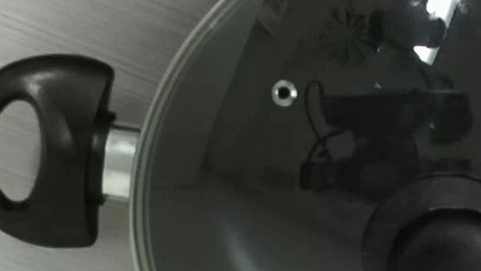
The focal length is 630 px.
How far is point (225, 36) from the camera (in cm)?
25.6
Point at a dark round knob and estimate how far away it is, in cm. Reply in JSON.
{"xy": [455, 255], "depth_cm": 23.2}
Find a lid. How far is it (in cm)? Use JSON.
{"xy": [440, 148], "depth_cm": 25.5}
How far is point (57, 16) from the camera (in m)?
0.351
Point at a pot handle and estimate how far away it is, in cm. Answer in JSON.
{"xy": [60, 82], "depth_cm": 26.1}
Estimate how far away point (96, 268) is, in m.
0.399
